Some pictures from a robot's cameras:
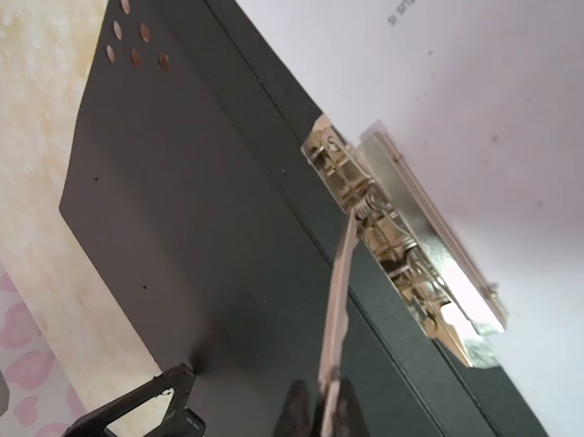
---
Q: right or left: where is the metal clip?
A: right
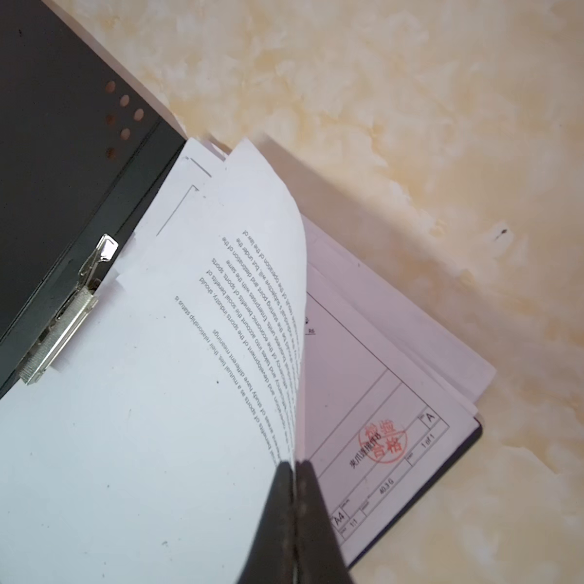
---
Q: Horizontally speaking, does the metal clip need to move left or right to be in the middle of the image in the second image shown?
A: right
